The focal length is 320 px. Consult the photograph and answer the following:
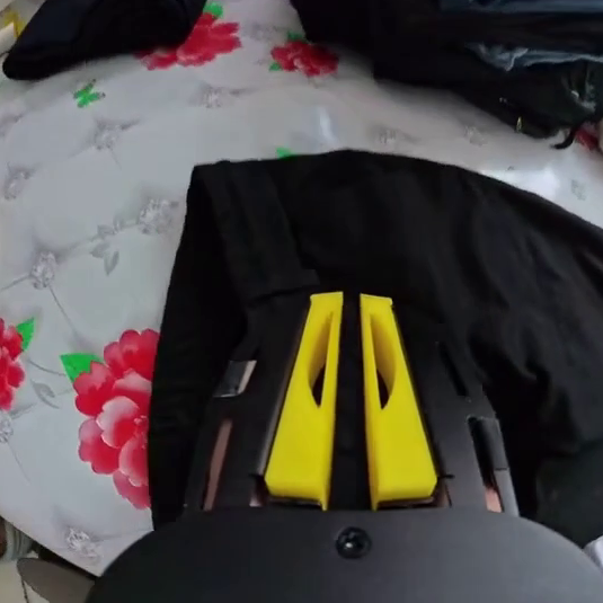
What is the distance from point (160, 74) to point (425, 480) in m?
0.410

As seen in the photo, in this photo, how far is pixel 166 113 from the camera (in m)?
0.271

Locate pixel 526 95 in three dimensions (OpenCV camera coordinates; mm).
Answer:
(245, -238, 251)

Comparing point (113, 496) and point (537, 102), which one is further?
point (537, 102)

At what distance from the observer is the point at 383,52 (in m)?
0.258

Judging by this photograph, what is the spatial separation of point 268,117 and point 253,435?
29.1 centimetres

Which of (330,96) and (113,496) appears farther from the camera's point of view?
(330,96)

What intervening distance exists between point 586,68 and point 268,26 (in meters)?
0.415

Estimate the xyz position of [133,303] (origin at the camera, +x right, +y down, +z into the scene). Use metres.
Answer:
(-0.129, 0.002, 0.229)

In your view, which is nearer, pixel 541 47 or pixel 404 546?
pixel 404 546

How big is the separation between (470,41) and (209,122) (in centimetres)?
26.8

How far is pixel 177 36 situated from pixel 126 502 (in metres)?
0.459

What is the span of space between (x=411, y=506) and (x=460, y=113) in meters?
0.401

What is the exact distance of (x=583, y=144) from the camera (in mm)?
333

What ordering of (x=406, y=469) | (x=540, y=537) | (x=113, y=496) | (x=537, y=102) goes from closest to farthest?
(x=540, y=537)
(x=406, y=469)
(x=113, y=496)
(x=537, y=102)

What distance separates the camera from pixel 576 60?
211 millimetres

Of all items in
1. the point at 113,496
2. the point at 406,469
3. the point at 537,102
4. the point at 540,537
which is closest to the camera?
the point at 540,537

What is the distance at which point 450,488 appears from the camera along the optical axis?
2.19 inches

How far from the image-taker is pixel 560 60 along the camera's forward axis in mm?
211

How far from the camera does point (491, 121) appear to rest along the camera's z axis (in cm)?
31.0

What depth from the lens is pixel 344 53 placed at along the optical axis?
0.310 m

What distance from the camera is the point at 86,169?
0.825 feet

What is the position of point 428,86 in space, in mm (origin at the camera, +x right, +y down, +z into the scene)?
(141, -257, 302)
